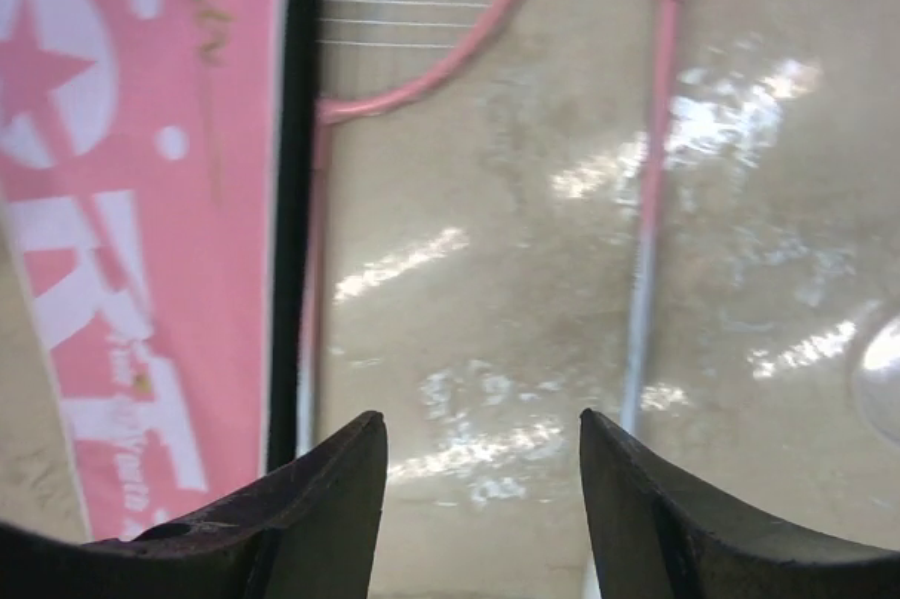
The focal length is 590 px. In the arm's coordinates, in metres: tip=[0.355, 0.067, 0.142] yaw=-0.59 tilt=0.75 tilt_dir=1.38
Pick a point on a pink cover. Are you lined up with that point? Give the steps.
Pink cover: at (140, 92)
Where the gripper would land, going straight down: (576, 343)
Offset right in the image ≈ -0.204 m
Offset up in the image ≈ 0.114 m
Image right, in the arm's axes = (cos(yaw), sin(yaw)) = (cos(-0.59), sin(-0.59)) = (0.831, -0.556)
Image up, in the arm's axes = (-sin(yaw), cos(yaw)) = (0.556, 0.831)
Move = offset right × image right + offset up × image up = -0.204 × (0.831, -0.556) + 0.114 × (0.556, 0.831) = (-0.106, 0.208) m
Target = tip + move = (0.355, 0.067) + (-0.106, 0.208) = (0.249, 0.275) m
Distance to move = √((-0.106)² + 0.208²) = 0.233 m
Lined up (within 0.02 m)? 0.233 ≥ 0.02, so no
